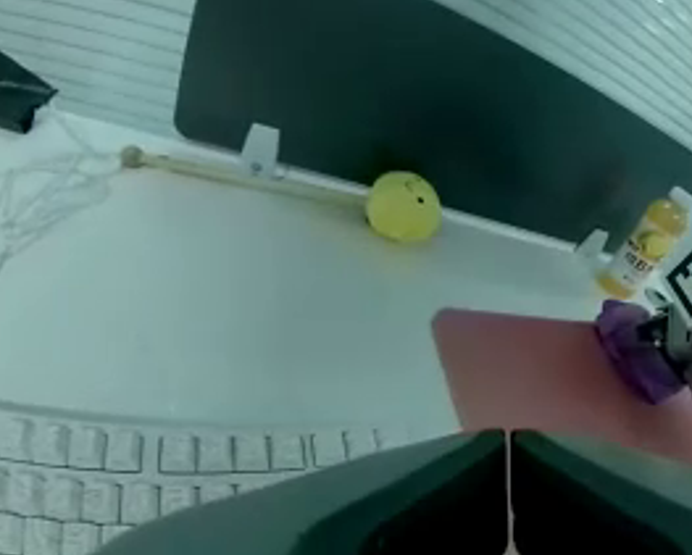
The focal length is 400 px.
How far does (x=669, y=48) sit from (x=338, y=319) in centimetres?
56.4

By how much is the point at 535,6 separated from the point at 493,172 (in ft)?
0.720

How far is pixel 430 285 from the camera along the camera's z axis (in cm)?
42.2

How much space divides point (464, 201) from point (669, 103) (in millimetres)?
363

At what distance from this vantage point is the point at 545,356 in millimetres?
377

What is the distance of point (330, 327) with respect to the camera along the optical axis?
34.7 centimetres

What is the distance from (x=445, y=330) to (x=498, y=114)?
27.3cm

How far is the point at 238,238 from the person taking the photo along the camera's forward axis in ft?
1.303

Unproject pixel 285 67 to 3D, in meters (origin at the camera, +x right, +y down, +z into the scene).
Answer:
(-0.076, -0.219, 0.412)

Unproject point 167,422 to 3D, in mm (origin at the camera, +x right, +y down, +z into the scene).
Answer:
(-113, 87, 253)

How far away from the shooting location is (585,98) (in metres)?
0.411

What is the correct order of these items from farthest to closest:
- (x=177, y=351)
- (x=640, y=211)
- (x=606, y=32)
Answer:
(x=640, y=211) → (x=606, y=32) → (x=177, y=351)

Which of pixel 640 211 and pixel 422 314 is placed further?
pixel 640 211

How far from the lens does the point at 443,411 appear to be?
1.001 ft

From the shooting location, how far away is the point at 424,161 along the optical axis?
483 mm

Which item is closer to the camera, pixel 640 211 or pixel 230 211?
pixel 230 211

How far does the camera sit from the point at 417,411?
0.301 metres

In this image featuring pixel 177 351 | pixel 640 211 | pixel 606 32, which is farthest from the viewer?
pixel 640 211

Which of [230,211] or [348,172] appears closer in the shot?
[230,211]

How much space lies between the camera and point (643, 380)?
13.99 inches

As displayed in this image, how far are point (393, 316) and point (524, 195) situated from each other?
0.291 m

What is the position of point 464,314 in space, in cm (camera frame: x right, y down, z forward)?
(11.8, 4.0, 39.8)

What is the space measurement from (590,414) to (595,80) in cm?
42.8
